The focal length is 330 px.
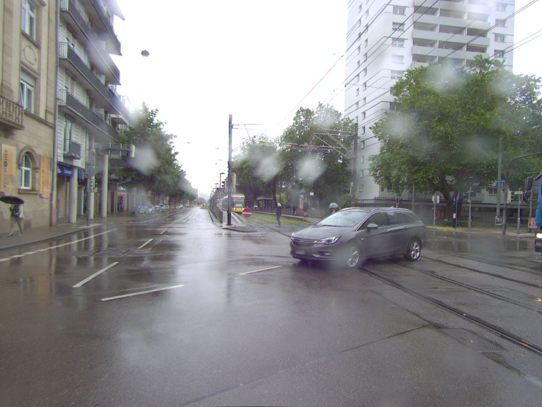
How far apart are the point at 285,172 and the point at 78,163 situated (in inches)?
1952

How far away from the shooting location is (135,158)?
39.8 m

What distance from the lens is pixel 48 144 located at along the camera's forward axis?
18.5 metres

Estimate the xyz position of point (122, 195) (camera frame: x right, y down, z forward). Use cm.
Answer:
(-2398, -118, 5265)

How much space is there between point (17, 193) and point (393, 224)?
1683cm

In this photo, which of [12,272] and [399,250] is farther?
[12,272]

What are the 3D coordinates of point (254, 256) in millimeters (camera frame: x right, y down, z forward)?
(-983, 2982, 19553)

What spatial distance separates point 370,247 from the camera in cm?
876

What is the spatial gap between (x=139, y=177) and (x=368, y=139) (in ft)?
139

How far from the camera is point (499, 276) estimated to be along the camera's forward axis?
7.54 metres

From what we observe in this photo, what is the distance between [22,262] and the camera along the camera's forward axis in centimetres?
1593

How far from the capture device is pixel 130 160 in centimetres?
4025

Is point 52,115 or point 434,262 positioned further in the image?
point 52,115

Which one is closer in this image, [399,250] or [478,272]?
[478,272]

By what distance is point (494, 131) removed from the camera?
1652 inches

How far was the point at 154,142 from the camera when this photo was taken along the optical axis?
130 feet

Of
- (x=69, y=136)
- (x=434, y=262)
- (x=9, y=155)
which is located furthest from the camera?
(x=69, y=136)

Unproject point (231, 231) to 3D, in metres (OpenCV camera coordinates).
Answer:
(-2.33, 1.58, 19.69)

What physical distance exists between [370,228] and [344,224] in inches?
31.2

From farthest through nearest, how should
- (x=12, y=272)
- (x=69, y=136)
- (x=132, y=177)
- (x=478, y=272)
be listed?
(x=132, y=177) → (x=69, y=136) → (x=12, y=272) → (x=478, y=272)

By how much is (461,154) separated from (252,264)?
35.8m

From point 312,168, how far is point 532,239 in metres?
53.8

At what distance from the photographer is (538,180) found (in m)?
10.3
